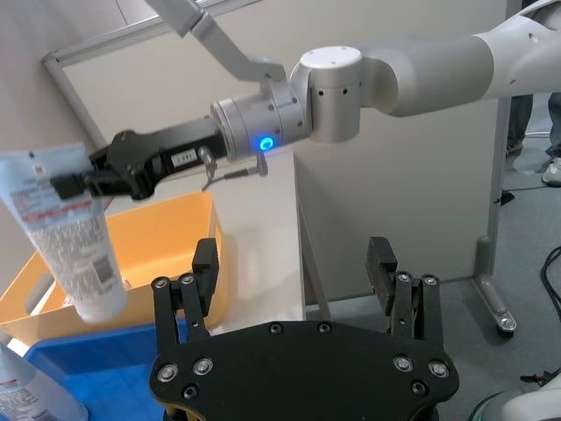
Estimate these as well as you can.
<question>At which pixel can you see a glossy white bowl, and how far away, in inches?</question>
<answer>Glossy white bowl not found.</answer>
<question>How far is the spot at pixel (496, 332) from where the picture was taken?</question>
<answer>About 43 inches.</answer>
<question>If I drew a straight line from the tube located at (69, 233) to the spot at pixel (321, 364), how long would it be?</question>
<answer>About 10 inches.</answer>
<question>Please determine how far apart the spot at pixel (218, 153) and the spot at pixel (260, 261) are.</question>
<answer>About 11 inches.</answer>
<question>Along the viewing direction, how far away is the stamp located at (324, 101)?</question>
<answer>Not in frame.</answer>
